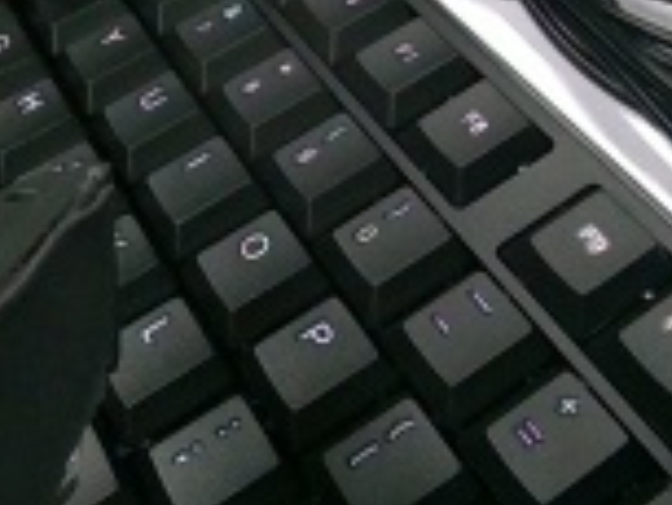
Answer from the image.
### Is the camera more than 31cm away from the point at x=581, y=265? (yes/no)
No.

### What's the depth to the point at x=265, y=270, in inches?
5.7in.

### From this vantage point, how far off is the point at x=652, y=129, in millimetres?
172mm.

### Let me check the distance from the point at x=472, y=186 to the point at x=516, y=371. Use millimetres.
32mm.

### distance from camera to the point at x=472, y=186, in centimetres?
14.8cm.

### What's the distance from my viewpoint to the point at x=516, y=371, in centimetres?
13.1cm.

